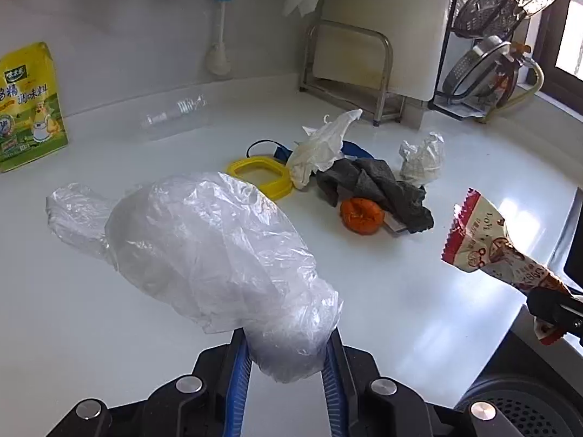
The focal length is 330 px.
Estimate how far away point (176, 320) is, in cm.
23.0
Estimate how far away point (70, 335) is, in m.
0.20
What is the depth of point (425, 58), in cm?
44.3
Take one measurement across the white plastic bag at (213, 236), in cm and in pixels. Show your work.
Physical size ≈ 5.0 cm
Edge pixels: (170, 304), (249, 183)
Size in pixels = √((249 − 170)² + (304 − 183)²) = 145 px
